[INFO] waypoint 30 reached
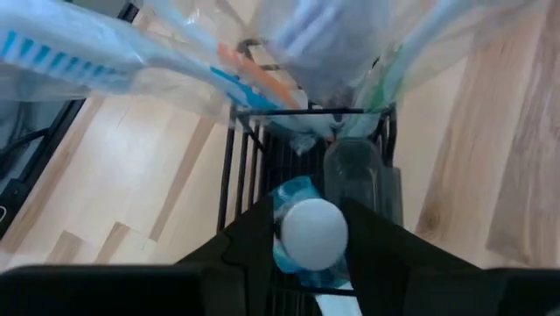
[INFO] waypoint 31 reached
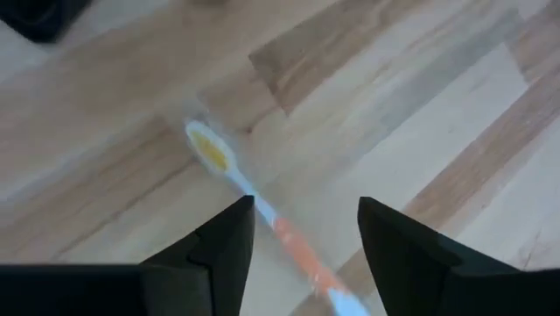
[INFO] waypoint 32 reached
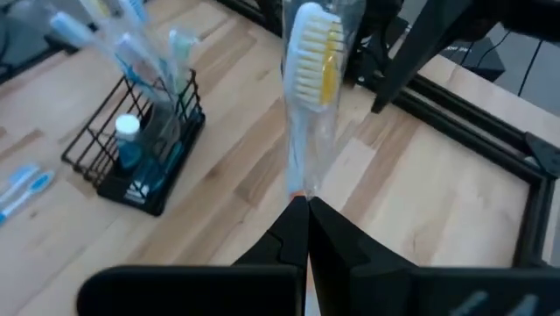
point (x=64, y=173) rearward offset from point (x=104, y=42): 97 millimetres
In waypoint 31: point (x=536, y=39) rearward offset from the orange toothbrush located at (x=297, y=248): 68 millimetres
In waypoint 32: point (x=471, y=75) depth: 541 millimetres
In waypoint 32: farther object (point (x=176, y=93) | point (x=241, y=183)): point (x=241, y=183)
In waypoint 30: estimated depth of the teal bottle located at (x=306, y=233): 88 millimetres
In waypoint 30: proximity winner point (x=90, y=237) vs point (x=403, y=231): point (x=403, y=231)
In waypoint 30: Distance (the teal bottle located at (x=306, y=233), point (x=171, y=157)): 190 millimetres
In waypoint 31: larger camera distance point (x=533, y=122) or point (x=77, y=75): point (x=533, y=122)
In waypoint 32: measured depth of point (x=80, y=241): 325 millimetres
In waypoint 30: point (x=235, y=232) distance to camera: 74 millimetres
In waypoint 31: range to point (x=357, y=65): 179 millimetres
